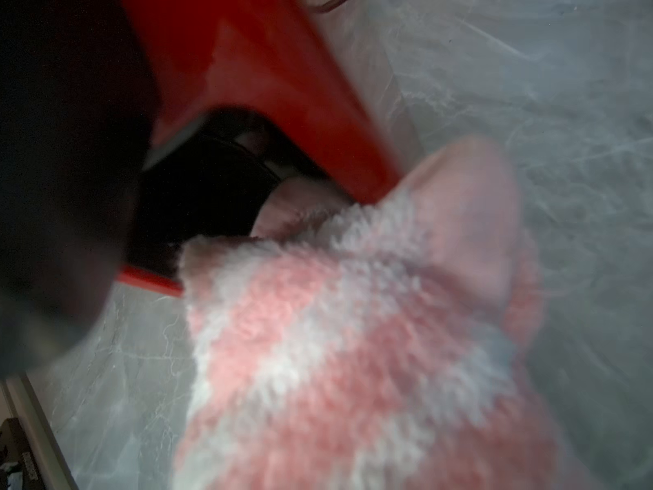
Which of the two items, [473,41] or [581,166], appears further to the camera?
[473,41]

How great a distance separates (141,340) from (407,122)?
0.28 meters

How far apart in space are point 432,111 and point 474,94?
0.02m

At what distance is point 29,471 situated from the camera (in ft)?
0.83

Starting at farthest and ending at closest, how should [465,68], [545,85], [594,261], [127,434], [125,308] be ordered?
1. [125,308]
2. [127,434]
3. [465,68]
4. [545,85]
5. [594,261]

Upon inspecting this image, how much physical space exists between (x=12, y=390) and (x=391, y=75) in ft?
1.87

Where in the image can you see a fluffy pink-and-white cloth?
(347, 339)

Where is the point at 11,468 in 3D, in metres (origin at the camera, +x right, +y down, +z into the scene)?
(-0.310, 0.205, 0.252)

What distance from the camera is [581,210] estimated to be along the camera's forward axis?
0.410 ft

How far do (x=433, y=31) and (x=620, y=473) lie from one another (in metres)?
0.23

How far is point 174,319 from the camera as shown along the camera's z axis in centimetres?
22.9

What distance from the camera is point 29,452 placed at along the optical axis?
0.887ft

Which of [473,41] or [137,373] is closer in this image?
[473,41]

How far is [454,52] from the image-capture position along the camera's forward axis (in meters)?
0.18

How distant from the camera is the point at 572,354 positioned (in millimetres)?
112

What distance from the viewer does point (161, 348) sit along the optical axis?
225 mm

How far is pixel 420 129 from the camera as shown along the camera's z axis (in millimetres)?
175

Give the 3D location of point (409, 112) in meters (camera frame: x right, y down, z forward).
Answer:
(0.054, -0.082, 0.184)
